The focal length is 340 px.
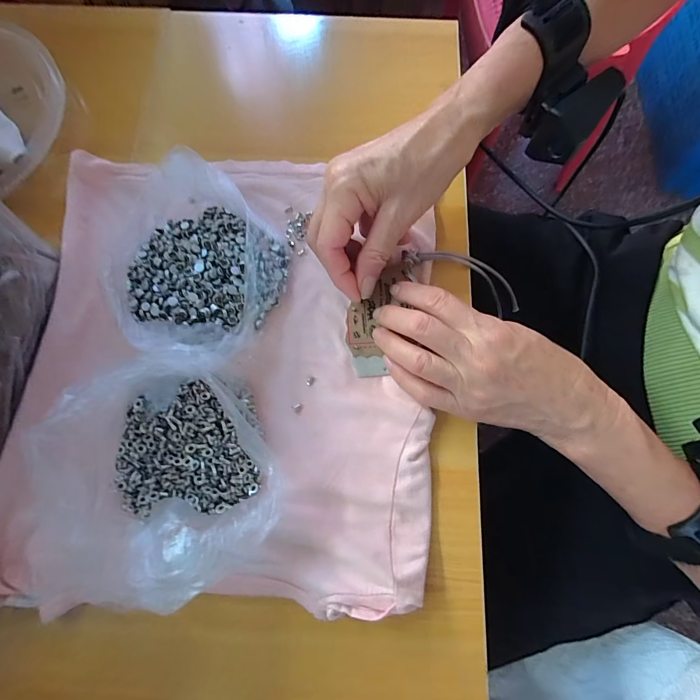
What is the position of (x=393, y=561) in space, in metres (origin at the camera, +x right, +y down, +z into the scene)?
(0.027, 0.131, 0.209)

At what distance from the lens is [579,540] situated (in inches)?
13.96

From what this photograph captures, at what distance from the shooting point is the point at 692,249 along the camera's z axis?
0.255 meters

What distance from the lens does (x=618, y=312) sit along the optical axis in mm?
332

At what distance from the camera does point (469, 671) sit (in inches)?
8.07

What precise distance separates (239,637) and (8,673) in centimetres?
13.6

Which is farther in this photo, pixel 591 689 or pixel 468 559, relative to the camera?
pixel 591 689

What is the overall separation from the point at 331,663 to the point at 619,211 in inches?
42.97

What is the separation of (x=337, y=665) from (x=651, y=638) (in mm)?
330

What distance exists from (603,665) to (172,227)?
0.574m

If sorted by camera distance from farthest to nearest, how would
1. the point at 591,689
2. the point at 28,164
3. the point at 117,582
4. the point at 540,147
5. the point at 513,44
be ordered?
the point at 591,689, the point at 28,164, the point at 540,147, the point at 513,44, the point at 117,582

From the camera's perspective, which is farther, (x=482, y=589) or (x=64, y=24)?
(x=64, y=24)

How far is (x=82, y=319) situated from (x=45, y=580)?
0.171 m

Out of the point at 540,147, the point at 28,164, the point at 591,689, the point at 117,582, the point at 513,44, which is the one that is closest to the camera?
the point at 117,582

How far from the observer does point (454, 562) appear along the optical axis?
0.220 metres

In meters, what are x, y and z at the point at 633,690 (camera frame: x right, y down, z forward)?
(0.257, 0.309, 0.308)

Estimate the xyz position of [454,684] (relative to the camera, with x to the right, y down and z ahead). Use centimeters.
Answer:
(6.3, 20.2, 20.4)

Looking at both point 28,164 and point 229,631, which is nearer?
point 229,631

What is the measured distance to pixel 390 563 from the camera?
207mm

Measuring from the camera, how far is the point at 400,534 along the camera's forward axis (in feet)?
0.708

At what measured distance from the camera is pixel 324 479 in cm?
22.7

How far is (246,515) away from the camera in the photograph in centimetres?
19.1

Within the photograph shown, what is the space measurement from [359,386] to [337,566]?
0.372 ft
